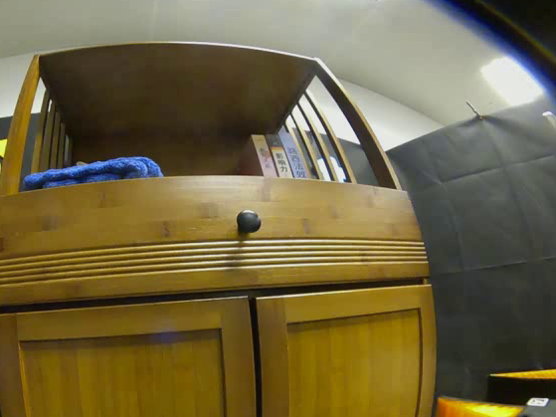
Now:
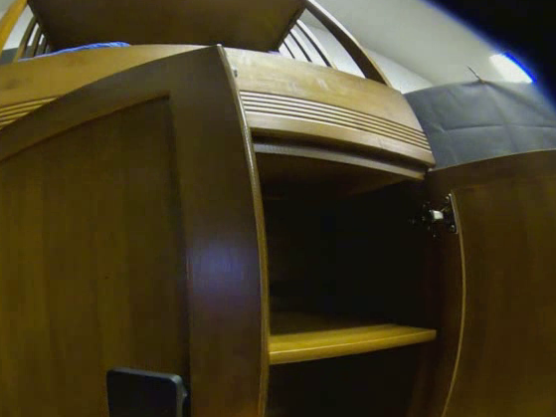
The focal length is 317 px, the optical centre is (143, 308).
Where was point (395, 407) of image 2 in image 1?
out of view
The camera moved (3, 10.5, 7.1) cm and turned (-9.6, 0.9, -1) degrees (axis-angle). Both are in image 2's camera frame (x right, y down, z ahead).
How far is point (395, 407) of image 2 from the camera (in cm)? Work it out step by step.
Same point in image 1: out of view, so can't triangulate
Estimated depth ≈ 32.9 cm
